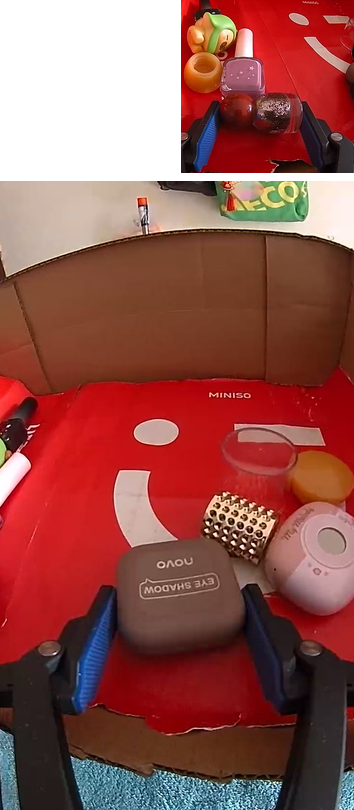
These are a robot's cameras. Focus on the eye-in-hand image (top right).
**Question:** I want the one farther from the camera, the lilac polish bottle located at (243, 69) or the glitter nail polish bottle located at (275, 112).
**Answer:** The lilac polish bottle lies farther out.

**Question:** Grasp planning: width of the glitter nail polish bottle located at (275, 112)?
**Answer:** The glitter nail polish bottle located at (275, 112): about 3.1 centimeters.

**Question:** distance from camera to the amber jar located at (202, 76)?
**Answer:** I'd estimate 12.3 centimeters.

